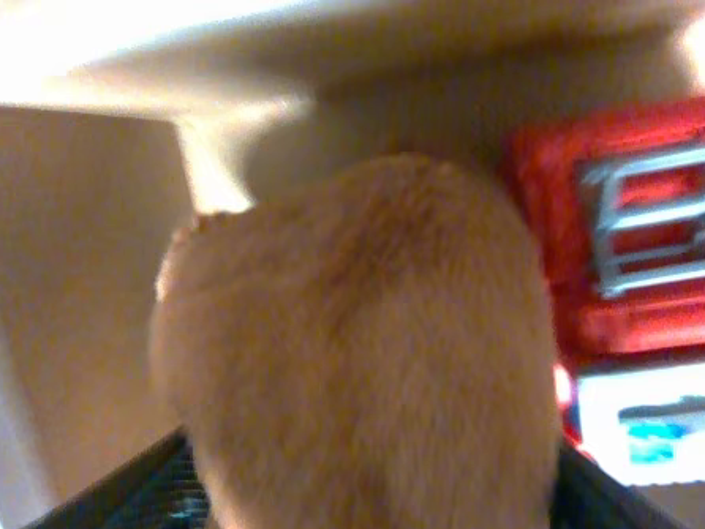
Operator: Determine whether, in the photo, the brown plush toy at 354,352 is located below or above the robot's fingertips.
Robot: above
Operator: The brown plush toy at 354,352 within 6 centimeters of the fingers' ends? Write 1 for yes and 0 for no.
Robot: 1
